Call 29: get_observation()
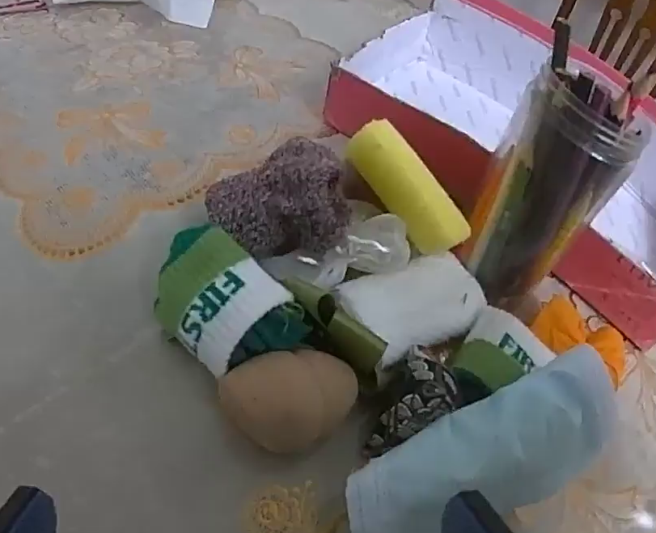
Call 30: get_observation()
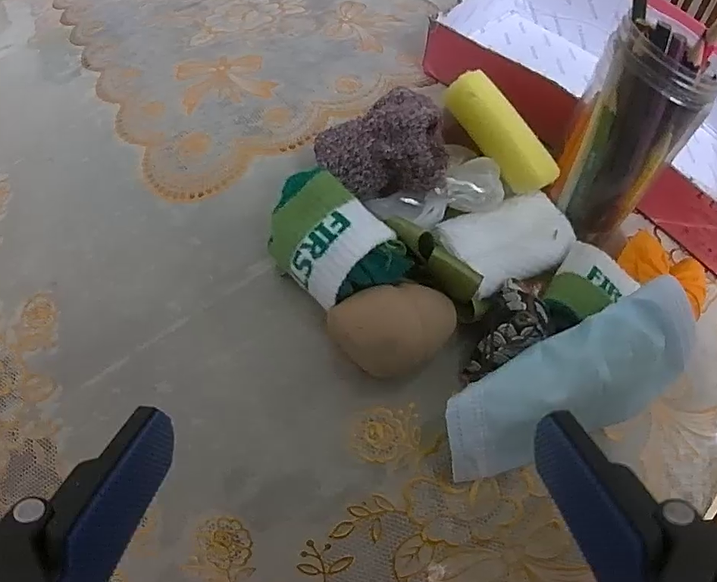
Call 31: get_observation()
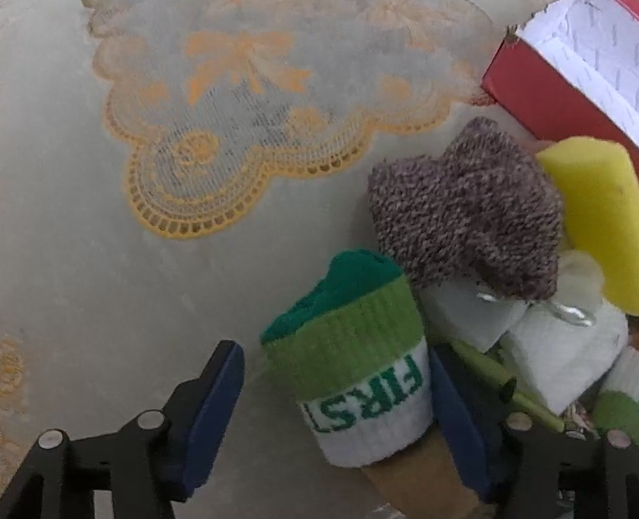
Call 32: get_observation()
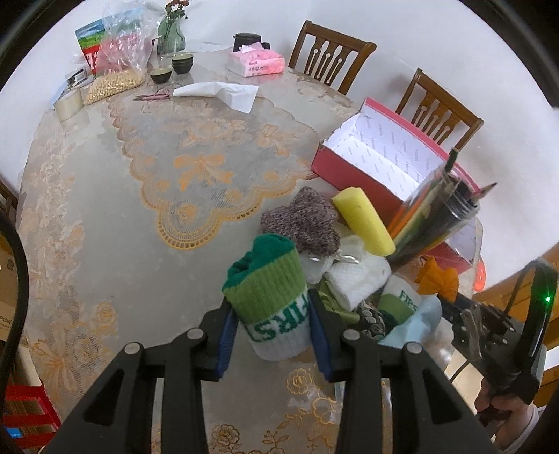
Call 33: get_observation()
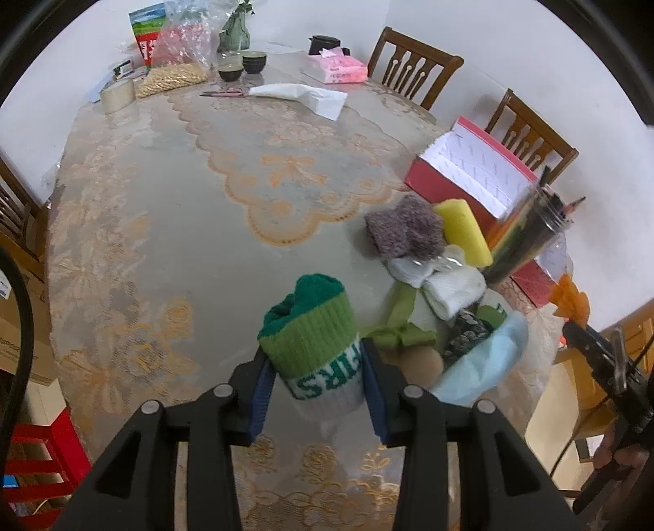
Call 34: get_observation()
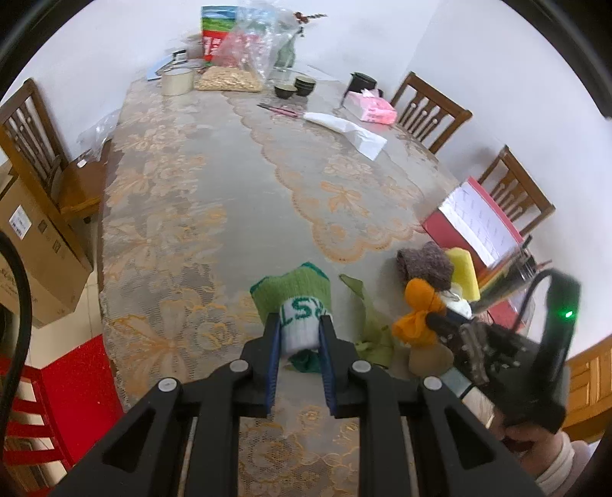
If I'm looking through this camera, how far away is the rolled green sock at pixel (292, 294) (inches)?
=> roughly 4.8 in
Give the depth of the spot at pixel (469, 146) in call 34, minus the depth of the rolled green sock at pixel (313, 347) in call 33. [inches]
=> 32.8 in
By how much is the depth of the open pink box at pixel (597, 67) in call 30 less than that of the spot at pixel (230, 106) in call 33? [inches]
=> 6.3 in
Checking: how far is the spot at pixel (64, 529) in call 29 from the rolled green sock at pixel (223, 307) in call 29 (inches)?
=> roughly 4.5 in
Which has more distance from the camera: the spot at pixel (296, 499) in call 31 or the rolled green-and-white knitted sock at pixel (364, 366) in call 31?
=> the spot at pixel (296, 499) in call 31
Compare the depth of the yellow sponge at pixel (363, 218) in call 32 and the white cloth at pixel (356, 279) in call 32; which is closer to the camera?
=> the yellow sponge
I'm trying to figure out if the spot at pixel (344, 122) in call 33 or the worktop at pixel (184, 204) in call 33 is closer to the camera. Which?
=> the worktop at pixel (184, 204) in call 33
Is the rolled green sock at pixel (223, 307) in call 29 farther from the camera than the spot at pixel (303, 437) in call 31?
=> yes
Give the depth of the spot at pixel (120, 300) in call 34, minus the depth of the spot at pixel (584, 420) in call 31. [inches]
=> 3.1 in
